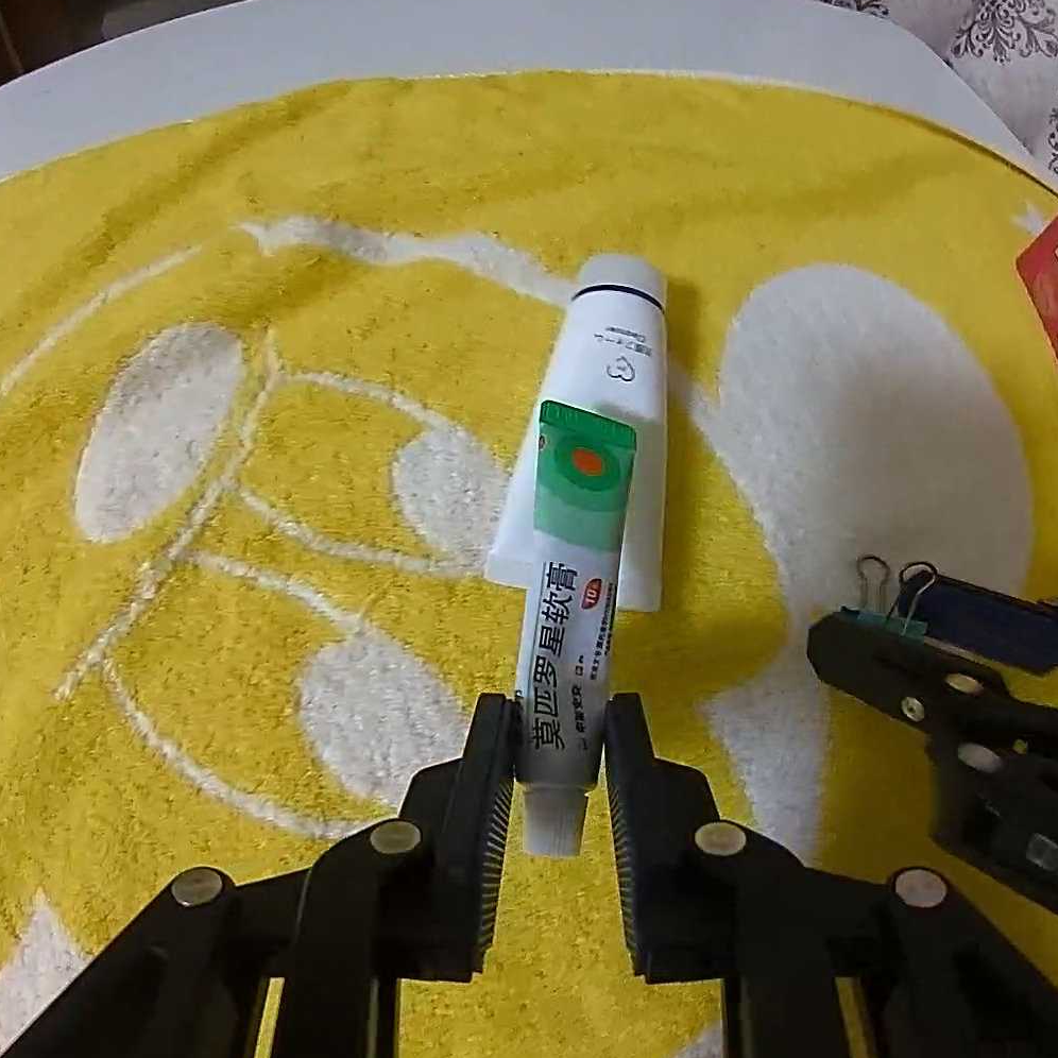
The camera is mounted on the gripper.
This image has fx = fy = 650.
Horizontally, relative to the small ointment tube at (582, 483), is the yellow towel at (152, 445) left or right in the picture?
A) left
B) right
A) left
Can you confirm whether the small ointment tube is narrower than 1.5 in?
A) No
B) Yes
B) Yes
